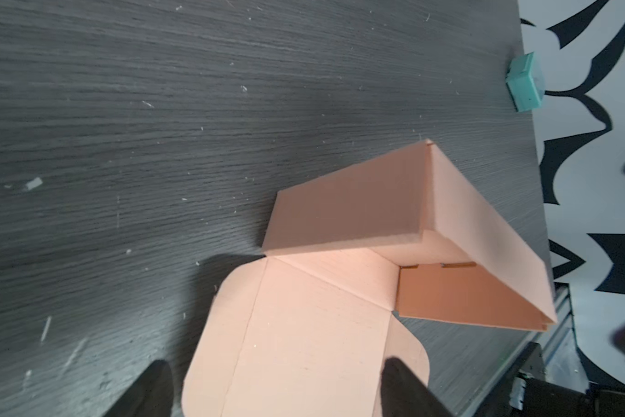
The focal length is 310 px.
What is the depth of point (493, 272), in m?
0.138
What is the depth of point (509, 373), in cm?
38.8
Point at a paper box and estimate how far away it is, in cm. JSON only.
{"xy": [398, 207], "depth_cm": 12.3}
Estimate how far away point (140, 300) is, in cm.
15.2
